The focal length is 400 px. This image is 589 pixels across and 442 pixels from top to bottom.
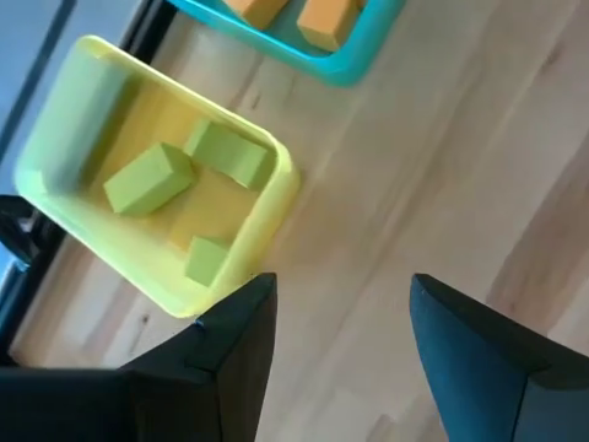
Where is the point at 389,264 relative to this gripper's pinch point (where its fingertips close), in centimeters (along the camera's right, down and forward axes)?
(4.8, 0.9, 15.2)

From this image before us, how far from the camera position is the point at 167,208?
1.077ft

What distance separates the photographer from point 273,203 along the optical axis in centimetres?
25.3

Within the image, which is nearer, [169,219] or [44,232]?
[169,219]

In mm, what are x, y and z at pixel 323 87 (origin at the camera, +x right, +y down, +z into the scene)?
(21, -97, 290)

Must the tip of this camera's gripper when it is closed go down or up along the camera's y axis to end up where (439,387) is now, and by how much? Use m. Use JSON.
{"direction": "down", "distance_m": 0.017}

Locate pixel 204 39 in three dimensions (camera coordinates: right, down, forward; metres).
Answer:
(-0.073, -0.147, 0.327)

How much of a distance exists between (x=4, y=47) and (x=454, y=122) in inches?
77.53

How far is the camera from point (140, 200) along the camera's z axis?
30.6 centimetres

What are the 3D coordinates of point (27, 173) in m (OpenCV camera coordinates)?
(-0.198, -0.035, 0.304)

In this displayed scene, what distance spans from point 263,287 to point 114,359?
0.975 ft

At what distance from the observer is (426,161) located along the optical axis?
0.840 ft

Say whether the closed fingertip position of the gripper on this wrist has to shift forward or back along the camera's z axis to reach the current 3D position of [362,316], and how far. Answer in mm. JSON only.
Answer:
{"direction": "forward", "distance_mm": 156}

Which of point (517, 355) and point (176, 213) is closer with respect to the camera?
point (517, 355)

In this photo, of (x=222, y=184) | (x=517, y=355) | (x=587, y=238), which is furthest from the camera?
(x=222, y=184)

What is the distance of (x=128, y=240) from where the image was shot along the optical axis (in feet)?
1.071

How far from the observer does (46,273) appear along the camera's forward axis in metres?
0.368

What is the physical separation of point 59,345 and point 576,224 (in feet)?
1.346

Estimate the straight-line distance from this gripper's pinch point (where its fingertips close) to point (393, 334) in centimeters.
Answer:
16.6

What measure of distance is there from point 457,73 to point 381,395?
0.713 ft

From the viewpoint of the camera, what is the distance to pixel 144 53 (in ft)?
1.103

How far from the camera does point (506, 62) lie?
24.2 cm

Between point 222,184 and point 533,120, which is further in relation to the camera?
point 222,184

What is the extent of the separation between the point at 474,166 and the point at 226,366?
0.754 feet

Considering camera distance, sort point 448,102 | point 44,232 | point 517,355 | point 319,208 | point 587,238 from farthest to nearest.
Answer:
point 44,232, point 319,208, point 448,102, point 587,238, point 517,355

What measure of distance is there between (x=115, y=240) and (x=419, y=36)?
267mm

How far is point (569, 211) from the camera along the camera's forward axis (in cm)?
22.6
